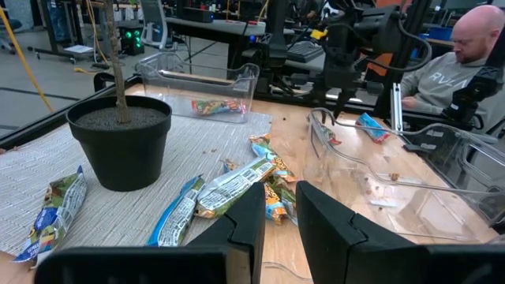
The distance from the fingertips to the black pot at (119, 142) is 24.1 centimetres.
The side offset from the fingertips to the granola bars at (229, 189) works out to 4.4 centimetres left.
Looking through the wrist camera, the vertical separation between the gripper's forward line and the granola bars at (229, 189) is 11.1 centimetres down.
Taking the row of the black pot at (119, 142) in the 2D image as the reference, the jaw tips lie below it.
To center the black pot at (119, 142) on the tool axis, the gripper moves 16.3 centimetres left and 4.0 centimetres down.
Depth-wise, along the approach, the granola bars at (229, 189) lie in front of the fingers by 19.2 centimetres.
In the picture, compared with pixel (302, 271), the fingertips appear higher.
